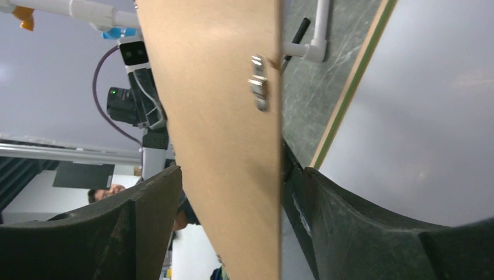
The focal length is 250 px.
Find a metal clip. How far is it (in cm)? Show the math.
Location: (258, 81)
Opposite edges: (257, 55), (258, 109)
Size in the image = √((258 − 257)² + (109 − 55)²) = 54 px
Real size ≈ 2.3 cm
Distance from the camera = focal length × real size / size in the image = 250 × 2.3 / 54 = 10.6 cm
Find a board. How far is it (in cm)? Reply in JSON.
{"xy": [204, 36], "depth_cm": 14.9}
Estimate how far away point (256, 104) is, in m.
0.114
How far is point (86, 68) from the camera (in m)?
0.806
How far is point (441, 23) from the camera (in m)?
0.310
